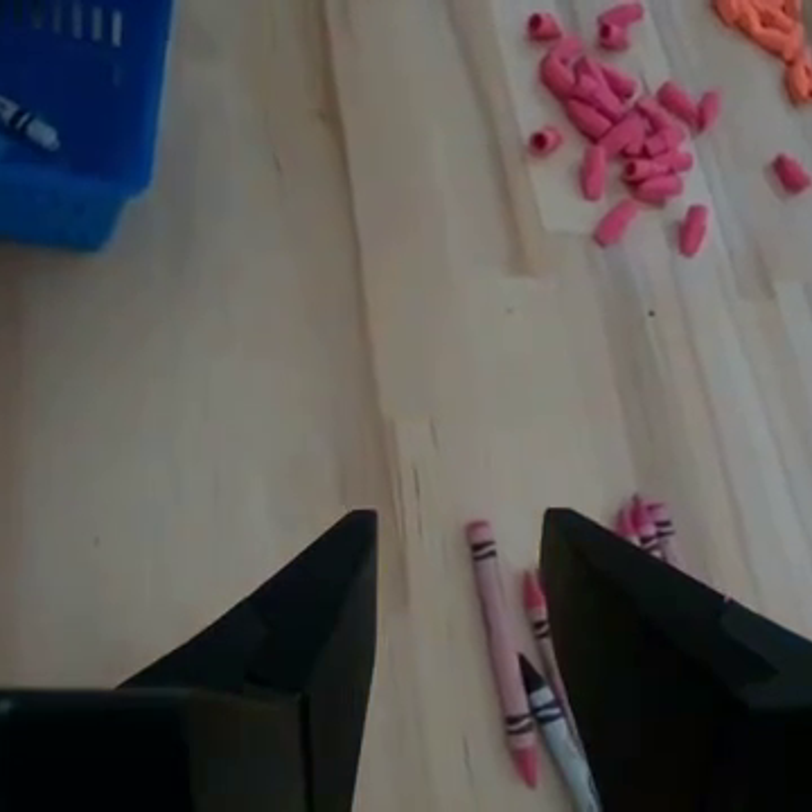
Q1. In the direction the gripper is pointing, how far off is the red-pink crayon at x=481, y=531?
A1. Roughly 144 mm

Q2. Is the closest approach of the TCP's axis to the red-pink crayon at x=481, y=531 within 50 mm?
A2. No

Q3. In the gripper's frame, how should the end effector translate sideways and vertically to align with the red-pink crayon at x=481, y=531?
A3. Right by 21 mm, then down by 83 mm

